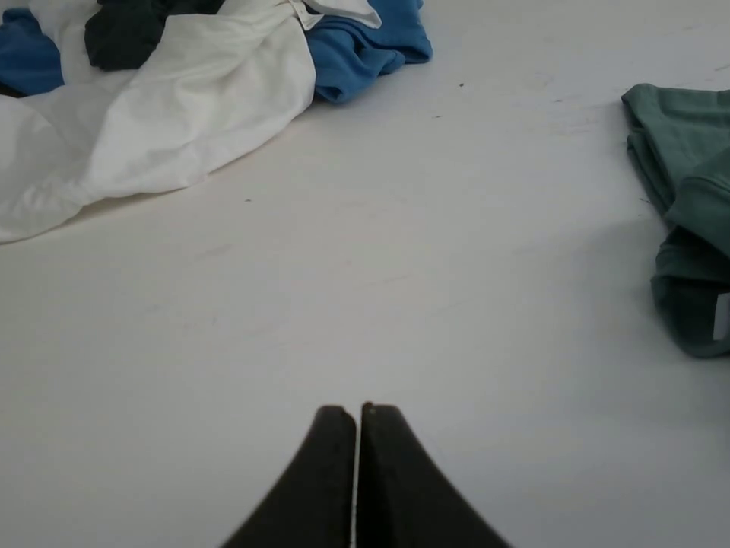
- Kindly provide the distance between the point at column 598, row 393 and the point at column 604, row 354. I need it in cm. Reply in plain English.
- Best guess: 2.2 cm.
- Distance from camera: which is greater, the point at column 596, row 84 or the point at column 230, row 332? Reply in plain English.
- The point at column 596, row 84 is the farther one.
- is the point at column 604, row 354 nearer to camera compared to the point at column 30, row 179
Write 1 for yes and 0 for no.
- 1
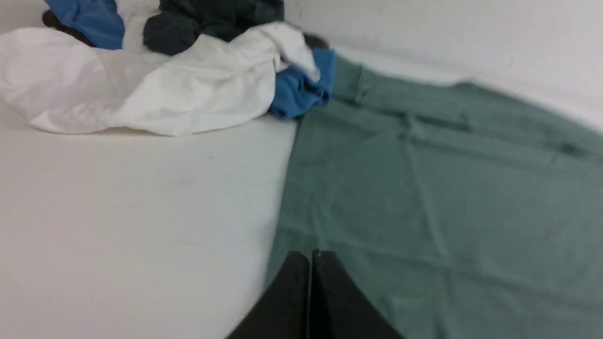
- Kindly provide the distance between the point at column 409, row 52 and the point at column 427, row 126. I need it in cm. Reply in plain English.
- Best guess: 25.4 cm.
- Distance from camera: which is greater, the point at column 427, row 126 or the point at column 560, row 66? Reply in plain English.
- The point at column 560, row 66 is the farther one.
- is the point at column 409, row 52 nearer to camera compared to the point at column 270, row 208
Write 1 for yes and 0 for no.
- 0
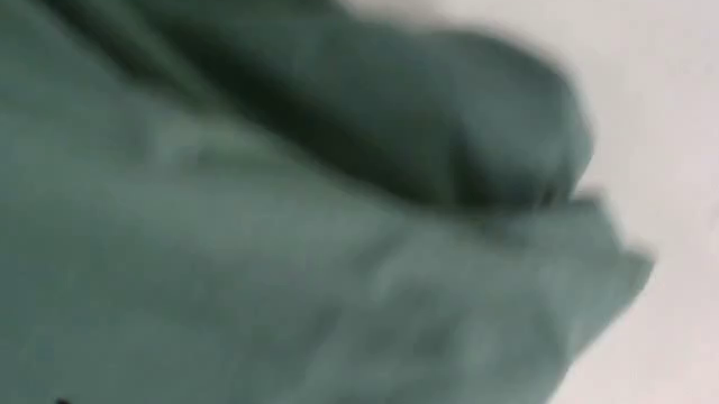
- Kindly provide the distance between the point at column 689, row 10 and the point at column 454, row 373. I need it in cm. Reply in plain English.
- Best guess: 13.4 cm.
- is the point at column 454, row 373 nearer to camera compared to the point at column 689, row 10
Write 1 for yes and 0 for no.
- 1
